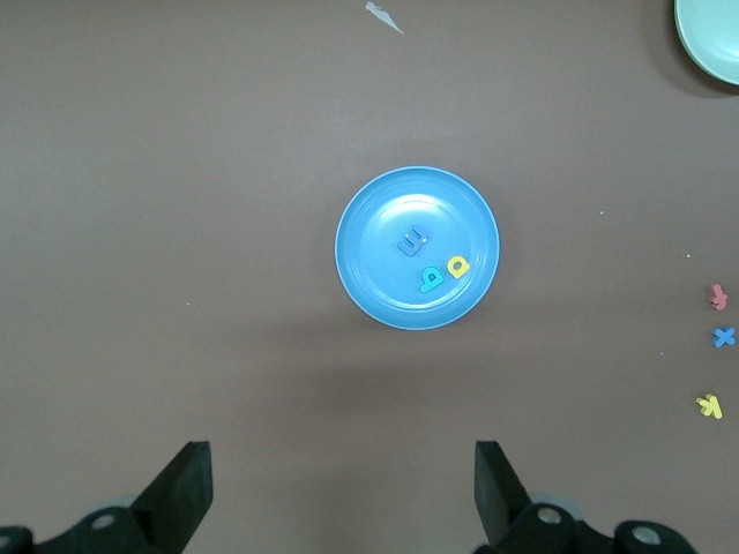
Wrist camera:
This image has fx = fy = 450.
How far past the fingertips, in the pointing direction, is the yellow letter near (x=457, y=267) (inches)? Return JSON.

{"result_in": 15.6}

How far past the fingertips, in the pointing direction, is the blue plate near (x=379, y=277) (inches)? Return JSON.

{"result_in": 15.8}

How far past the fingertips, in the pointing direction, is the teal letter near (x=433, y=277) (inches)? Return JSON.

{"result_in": 15.7}

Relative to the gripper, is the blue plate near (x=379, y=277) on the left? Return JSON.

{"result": false}

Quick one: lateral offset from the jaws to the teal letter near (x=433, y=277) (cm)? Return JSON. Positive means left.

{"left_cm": -8.5}

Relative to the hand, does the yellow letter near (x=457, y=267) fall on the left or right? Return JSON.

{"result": "right"}

